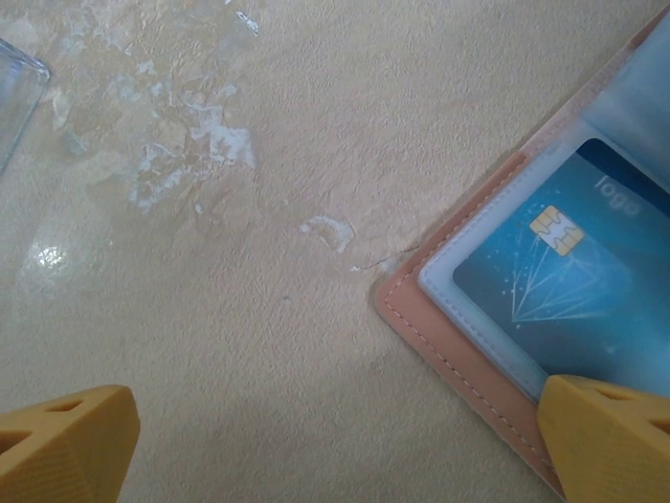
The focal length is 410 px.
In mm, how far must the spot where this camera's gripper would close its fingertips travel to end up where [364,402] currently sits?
15

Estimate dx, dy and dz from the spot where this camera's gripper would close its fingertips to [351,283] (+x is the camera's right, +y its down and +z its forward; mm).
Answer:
(5, -25, 19)

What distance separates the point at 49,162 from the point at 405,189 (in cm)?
11.6

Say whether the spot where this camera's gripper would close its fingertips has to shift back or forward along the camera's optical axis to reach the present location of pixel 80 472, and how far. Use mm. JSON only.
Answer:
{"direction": "back", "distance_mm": 19}

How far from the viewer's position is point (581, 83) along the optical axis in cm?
11.7

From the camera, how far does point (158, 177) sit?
0.417 feet

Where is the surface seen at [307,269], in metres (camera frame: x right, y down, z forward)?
(-0.007, 0.006, 0.115)

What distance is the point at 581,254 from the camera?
98mm

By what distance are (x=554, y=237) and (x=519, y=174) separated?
0.062ft

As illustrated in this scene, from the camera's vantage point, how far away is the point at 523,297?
98mm

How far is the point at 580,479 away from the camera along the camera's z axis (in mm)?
81

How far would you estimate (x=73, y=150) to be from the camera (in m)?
0.13

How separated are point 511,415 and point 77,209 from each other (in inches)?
5.46

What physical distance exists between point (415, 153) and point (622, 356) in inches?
2.84

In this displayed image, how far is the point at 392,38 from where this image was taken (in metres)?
0.13

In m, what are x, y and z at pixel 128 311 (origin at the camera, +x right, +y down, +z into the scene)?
(-0.059, 0.018, 0.119)

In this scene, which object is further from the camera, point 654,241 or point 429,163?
point 429,163

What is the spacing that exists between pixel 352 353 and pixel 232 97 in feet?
0.29

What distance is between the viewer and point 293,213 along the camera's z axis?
0.12 m

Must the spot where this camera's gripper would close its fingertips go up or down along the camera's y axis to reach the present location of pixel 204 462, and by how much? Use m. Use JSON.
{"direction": "down", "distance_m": 0.022}

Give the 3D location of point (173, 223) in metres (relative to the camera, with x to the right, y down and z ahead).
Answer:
(-0.048, -0.008, 0.123)

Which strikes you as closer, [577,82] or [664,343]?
[664,343]

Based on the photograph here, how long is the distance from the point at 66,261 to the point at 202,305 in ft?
0.15

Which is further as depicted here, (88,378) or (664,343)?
(88,378)

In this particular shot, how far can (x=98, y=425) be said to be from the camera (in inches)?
3.19
